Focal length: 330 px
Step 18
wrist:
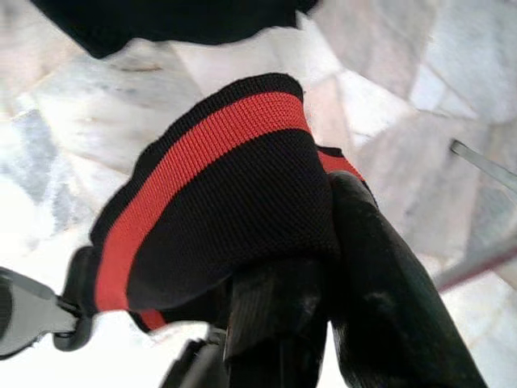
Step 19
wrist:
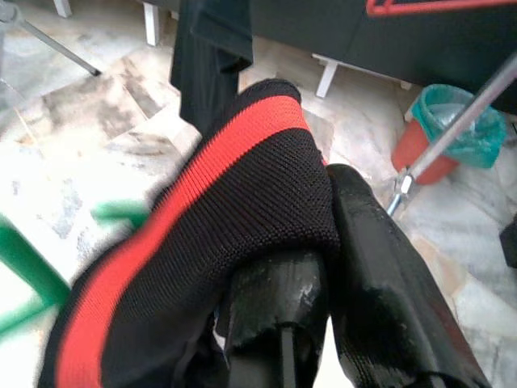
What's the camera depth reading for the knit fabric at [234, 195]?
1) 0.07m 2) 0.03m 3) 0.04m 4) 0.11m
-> 1
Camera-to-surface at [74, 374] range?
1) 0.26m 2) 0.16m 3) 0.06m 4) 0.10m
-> 4
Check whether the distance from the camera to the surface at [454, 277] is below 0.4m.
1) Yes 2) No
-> 2
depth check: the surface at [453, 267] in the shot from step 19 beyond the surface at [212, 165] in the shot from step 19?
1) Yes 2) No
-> 1
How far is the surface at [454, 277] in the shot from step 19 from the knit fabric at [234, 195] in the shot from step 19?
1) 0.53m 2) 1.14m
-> 2
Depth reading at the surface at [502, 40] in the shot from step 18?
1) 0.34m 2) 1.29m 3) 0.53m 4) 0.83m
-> 4
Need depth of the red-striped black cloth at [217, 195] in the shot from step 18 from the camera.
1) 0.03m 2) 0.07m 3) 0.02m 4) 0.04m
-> 2
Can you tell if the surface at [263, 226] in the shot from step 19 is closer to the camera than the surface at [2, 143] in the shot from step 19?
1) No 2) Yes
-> 2
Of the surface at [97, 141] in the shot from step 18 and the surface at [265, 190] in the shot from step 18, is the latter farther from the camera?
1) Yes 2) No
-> 2
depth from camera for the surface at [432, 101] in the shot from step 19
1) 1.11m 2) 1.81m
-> 1
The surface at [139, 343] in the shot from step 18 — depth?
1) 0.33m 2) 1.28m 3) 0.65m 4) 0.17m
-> 3
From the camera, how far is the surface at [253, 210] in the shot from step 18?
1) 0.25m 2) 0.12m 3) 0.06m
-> 3
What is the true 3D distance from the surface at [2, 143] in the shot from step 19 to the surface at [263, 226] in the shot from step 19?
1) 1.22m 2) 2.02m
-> 1
